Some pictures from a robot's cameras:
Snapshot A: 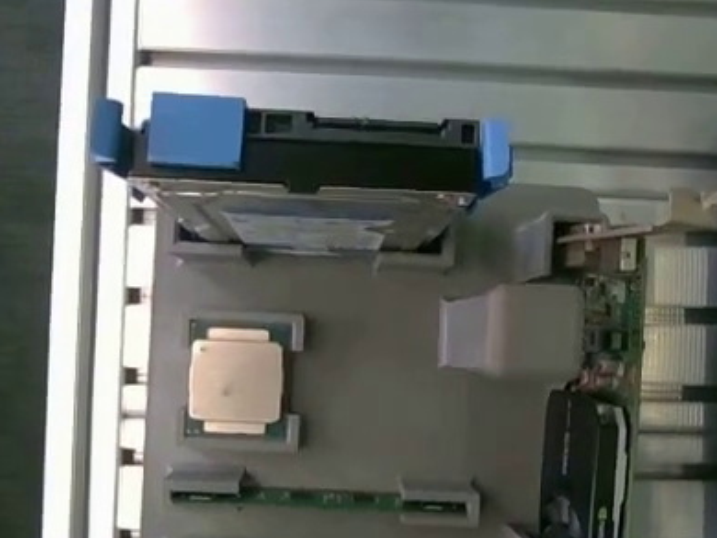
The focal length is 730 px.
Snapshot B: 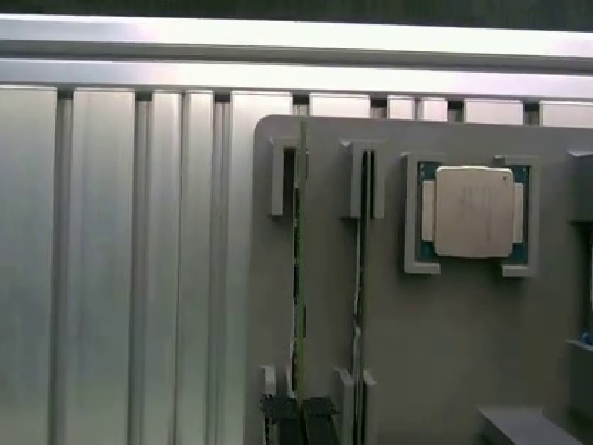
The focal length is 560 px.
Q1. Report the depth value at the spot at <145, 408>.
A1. 11.0 inches

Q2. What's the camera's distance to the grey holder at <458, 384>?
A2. 11.1 inches

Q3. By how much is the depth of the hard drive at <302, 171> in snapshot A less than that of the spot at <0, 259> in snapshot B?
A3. 2.5 inches

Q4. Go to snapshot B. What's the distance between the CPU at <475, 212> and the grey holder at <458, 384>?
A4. 3.4 inches

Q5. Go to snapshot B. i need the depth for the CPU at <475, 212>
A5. 10.5 inches

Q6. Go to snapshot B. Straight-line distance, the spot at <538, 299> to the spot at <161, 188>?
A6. 7.7 inches

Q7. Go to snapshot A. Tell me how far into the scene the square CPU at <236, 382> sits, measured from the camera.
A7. 13.2 inches

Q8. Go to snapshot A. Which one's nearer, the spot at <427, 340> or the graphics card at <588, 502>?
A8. the graphics card at <588, 502>

